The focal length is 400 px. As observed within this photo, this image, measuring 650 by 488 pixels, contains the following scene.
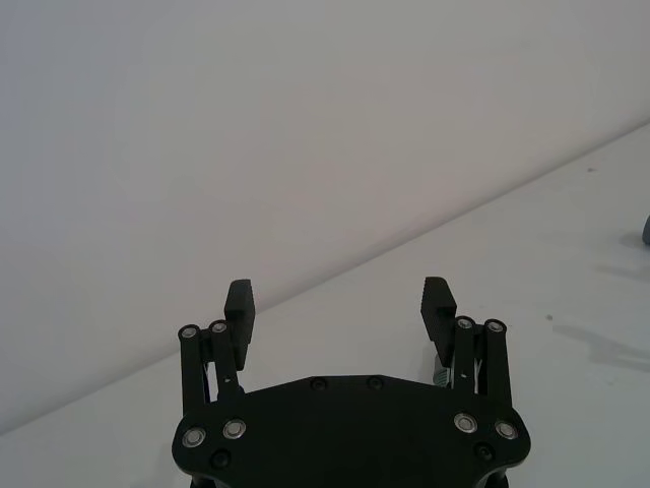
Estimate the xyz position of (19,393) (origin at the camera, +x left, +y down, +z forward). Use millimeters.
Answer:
(258, 126, 336)

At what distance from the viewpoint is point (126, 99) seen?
282 mm

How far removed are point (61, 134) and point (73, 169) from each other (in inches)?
0.97

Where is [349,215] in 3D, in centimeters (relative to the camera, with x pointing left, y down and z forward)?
(-2.6, -3.1, 40.7)

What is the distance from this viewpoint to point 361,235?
425mm

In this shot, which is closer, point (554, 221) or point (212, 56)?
point (212, 56)

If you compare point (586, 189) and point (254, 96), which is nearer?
point (254, 96)

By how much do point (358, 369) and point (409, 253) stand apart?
0.560 feet

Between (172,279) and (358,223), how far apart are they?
18.9 cm

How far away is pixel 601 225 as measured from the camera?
40.7cm

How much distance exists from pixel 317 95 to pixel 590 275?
0.941ft

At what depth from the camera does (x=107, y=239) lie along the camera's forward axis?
1.038 ft

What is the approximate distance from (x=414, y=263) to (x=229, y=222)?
19.7 centimetres

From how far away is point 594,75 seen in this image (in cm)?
49.6

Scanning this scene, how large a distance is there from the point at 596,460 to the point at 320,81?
0.323m

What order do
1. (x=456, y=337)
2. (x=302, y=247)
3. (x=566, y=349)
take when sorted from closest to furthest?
1. (x=456, y=337)
2. (x=566, y=349)
3. (x=302, y=247)

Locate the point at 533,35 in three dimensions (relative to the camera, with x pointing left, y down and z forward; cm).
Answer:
(-22.1, -22.2, 41.7)

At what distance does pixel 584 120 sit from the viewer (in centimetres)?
51.9

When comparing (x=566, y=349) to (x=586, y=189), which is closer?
(x=566, y=349)

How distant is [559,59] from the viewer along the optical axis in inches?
17.87

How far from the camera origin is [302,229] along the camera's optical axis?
390 mm

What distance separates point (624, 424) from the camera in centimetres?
23.8

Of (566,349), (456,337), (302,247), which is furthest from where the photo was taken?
(302,247)
